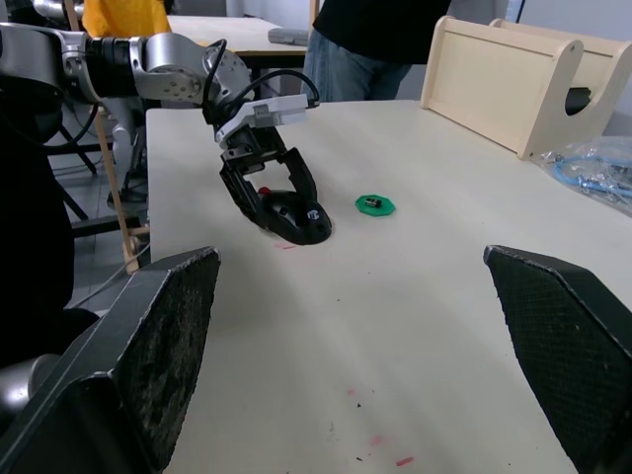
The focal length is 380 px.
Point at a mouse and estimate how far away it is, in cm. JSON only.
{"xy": [294, 217], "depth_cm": 40.0}
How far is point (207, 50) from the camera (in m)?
0.410
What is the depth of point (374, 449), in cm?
22.4
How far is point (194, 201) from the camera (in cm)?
45.7
